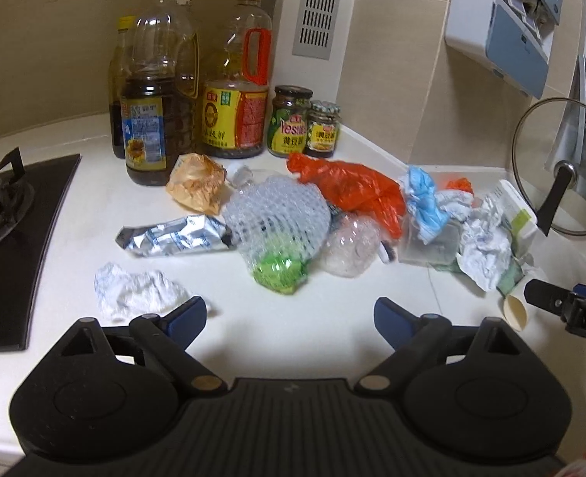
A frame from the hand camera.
Query: distance from camera to the white countertop at (x=291, y=334)? Report lengths in centimeters. Roughly is fine. Tell me briefly.
Result: Around 22 cm.
Query: Looking at this photo, is the trash at (x=298, y=225) or the spot at pixel (x=150, y=128) farther from where the picture was taken? Tell me briefly.
Result: The spot at pixel (x=150, y=128).
Query: Hey, which is nearer the camera, the spot at pixel (x=235, y=412) or the spot at pixel (x=340, y=186)? Tell me briefly.
Result: the spot at pixel (x=235, y=412)
